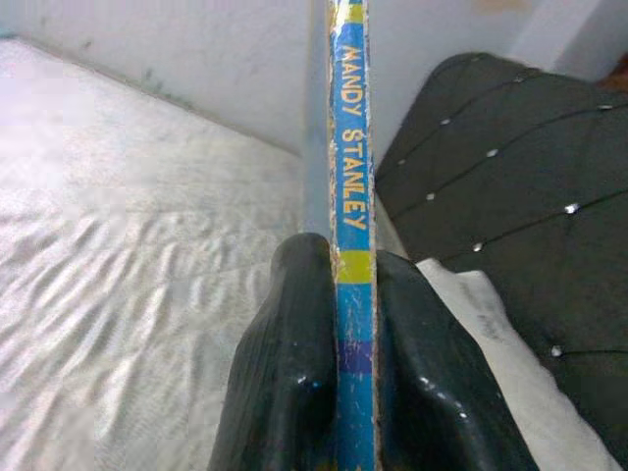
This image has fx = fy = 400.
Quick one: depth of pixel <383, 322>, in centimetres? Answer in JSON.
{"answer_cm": 6.9}
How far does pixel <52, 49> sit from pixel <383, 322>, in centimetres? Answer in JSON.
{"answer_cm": 151.9}
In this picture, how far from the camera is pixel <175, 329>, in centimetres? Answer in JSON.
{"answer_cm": 56.4}
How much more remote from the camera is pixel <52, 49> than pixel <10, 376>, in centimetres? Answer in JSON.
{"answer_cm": 78.8}
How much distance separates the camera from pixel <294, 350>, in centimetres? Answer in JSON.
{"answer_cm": 6.0}
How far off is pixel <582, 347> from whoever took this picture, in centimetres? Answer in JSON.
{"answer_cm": 60.5}
